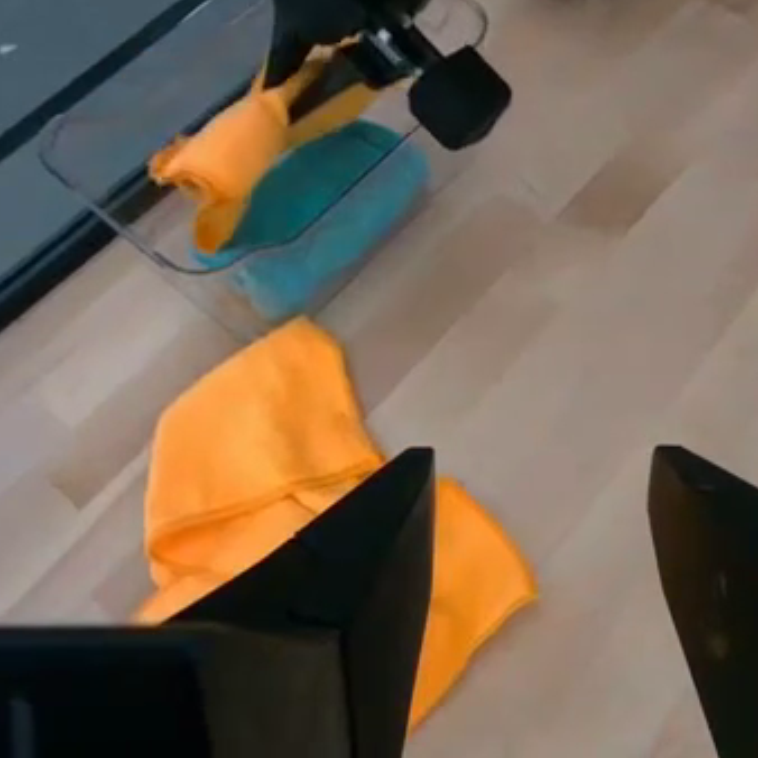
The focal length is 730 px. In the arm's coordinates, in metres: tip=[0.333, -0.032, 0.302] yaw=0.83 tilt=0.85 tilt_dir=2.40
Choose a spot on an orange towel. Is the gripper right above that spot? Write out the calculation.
Orange towel: at (265, 449)
Spot straight below the gripper: (494, 684)
Gap right in the picture ≈ -0.130 m
Gap up in the picture ≈ 0.123 m
Picture right, in the arm's axes = (cos(yaw), sin(yaw)) = (cos(0.83), sin(0.83)) = (0.675, 0.738)
Picture up, in the arm's axes = (-sin(yaw), cos(yaw)) = (-0.738, 0.675)
Move = gap right × picture right + gap up × picture up = -0.130 × (0.675, 0.738) + 0.123 × (-0.738, 0.675) = (-0.179, -0.013) m
Target = tip + move = (0.333, -0.032) + (-0.179, -0.013) = (0.154, -0.045) m
Distance to move = √((-0.179)² + (-0.013)²) = 0.179 m
Lined up (within 0.02 m)? 0.179 ≥ 0.02, so no
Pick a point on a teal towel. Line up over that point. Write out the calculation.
Teal towel: at (315, 234)
Spot straight below the gripper: (494, 684)
Gap right in the picture ≈ -0.105 m
Gap up in the picture ≈ 0.243 m
Picture right, in the arm's axes = (cos(yaw), sin(yaw)) = (cos(0.83), sin(0.83)) = (0.675, 0.738)
Picture up, in the arm's axes = (-sin(yaw), cos(yaw)) = (-0.738, 0.675)
Move = gap right × picture right + gap up × picture up = -0.105 × (0.675, 0.738) + 0.243 × (-0.738, 0.675) = (-0.250, 0.087) m
Target = tip + move = (0.333, -0.032) + (-0.250, 0.087) = (0.083, 0.055) m
Distance to move = √((-0.250)² + 0.087²) = 0.265 m
Already lined up (within 0.02 m)? 0.265 ≥ 0.02, so no
